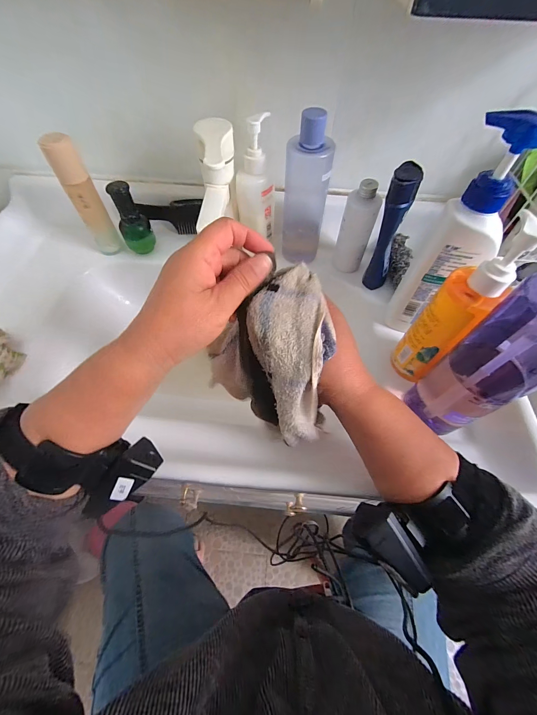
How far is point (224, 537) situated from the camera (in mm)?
950

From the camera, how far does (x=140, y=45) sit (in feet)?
1.216

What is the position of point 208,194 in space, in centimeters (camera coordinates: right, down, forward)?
(-8.4, -22.8, 39.4)

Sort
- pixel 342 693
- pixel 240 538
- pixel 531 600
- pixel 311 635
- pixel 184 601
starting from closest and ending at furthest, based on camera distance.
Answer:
pixel 531 600
pixel 342 693
pixel 311 635
pixel 184 601
pixel 240 538

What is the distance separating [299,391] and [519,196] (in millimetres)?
459

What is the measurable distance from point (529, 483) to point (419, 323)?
19.7 cm

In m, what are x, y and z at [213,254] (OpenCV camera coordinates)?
(-0.041, -0.077, 0.211)

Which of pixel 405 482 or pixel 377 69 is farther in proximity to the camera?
pixel 377 69

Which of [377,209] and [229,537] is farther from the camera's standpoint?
[229,537]

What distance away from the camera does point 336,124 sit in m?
0.420

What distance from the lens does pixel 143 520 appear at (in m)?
0.540

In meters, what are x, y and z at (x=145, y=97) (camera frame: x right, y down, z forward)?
(-0.184, -0.389, 0.420)

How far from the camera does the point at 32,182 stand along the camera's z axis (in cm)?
51.1

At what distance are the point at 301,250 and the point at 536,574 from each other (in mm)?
460

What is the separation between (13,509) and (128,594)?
0.388m

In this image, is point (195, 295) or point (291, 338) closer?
point (195, 295)

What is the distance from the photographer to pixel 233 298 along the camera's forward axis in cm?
21.6

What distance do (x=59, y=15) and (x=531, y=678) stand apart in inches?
30.58

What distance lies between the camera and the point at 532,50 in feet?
1.108

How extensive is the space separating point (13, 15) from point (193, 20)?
0.755 feet

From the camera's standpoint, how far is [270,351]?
0.747 ft

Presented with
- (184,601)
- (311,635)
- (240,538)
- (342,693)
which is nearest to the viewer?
(342,693)

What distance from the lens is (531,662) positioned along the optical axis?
17.5 cm
